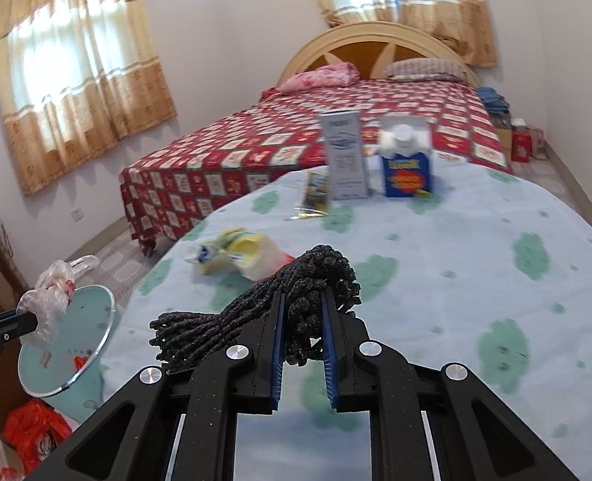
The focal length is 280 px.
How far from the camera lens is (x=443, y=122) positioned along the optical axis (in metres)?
0.68

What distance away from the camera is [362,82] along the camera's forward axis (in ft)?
6.86

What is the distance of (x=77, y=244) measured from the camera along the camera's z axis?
1759 millimetres

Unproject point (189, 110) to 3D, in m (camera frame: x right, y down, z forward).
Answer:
(-1.046, -1.266, 2.430)

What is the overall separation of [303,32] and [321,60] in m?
0.36

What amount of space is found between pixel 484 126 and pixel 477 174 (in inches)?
20.50

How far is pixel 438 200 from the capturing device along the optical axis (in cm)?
34.8

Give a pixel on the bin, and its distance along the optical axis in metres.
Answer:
[87, 339], 0.400 metres

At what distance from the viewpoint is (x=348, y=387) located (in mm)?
66

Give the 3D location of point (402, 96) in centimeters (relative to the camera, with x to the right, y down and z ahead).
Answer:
(51.9, -69.5, 117.9)

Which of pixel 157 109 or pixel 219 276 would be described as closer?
pixel 219 276

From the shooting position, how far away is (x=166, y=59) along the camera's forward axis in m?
2.04

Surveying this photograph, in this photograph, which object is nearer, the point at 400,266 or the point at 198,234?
the point at 400,266

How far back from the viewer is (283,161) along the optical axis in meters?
0.68

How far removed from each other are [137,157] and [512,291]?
2571mm

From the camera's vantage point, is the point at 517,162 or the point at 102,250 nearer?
the point at 517,162

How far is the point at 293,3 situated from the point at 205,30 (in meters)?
0.97

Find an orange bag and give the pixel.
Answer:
(34, 435)

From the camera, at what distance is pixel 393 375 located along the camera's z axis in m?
0.06
